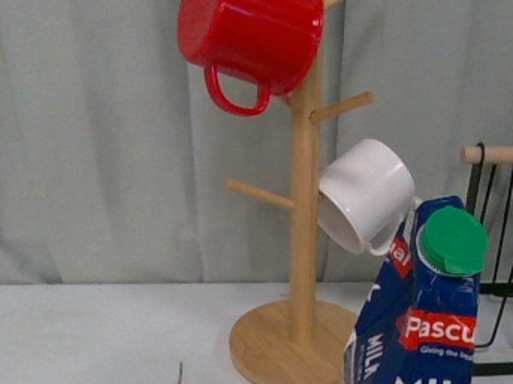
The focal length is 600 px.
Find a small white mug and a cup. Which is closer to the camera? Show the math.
Small white mug: at (367, 187), depth ≈ 45.6 cm
Cup: at (250, 20), depth ≈ 34.1 cm
Depths: 34.1 < 45.6
Closer to the camera: cup
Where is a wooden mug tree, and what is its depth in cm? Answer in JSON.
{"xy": [287, 344], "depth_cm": 52.0}
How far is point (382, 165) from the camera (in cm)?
46.3
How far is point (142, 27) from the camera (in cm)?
46.3
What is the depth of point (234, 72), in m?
0.367
